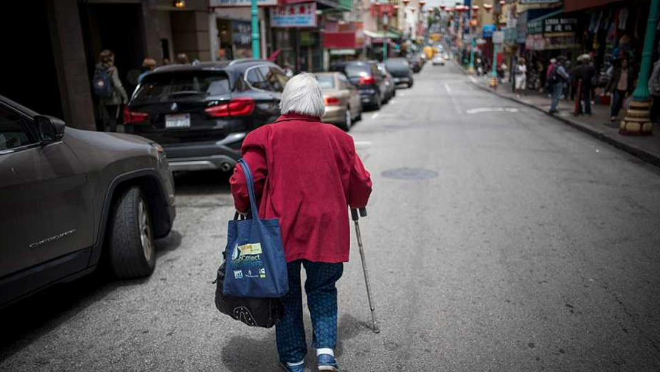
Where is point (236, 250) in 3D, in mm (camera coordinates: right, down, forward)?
(-492, 338, 2814)

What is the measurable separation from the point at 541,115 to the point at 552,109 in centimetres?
59

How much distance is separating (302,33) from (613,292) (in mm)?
32626

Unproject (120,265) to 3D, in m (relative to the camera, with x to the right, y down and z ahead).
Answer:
(-1.76, 0.67, 4.52)

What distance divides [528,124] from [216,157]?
10915 millimetres

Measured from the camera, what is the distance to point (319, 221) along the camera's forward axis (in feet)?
9.53

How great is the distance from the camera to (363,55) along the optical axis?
55.5m

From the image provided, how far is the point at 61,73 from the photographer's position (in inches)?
477

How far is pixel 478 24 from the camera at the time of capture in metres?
65.5

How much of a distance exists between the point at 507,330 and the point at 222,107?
4.76 meters

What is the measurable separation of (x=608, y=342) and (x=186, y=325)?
2.91 m

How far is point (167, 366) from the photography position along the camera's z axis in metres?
3.38

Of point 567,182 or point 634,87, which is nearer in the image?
point 567,182

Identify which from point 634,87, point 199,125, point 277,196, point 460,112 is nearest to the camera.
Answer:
point 277,196

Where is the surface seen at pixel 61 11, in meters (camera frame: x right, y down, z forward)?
(-5.94, -3.86, 11.87)

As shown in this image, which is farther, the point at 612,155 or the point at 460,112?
the point at 460,112

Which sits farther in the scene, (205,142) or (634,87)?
(634,87)

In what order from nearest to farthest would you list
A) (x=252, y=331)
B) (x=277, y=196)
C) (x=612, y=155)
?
(x=277, y=196), (x=252, y=331), (x=612, y=155)

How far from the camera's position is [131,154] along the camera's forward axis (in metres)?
4.64

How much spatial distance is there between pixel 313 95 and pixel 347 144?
329 millimetres

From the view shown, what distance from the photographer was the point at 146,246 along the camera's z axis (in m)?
4.78

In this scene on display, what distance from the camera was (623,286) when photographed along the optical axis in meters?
4.40

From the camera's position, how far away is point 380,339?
3.66 metres
